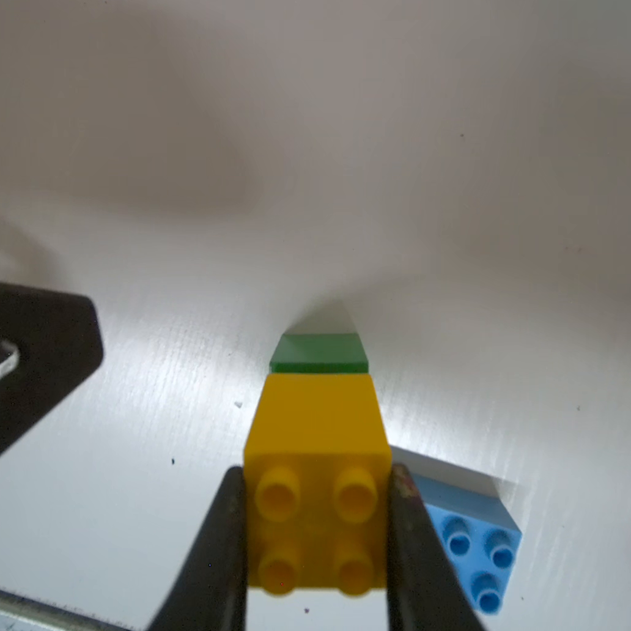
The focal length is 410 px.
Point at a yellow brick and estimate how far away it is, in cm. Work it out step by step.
Position in the image: (318, 448)
Opposite edges: (245, 483), (386, 484)
Size in the image = √((386 − 245)² + (484 − 483)²) = 141 px
Real size ≈ 2.9 cm
Distance = focal length × real size / size in the image = 410 × 2.9 / 141 = 8.4 cm
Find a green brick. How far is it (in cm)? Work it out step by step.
Position in the image: (306, 354)
Opposite edges: (273, 353), (365, 353)
Size in the image = 365 − 273 = 92 px
Real size ≈ 3.4 cm
Distance = focal length × real size / size in the image = 410 × 3.4 / 92 = 15.2 cm
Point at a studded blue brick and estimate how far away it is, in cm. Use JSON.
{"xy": [472, 522], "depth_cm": 15.2}
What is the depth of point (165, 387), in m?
0.167
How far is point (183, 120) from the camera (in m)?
0.164
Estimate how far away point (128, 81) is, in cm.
16.4
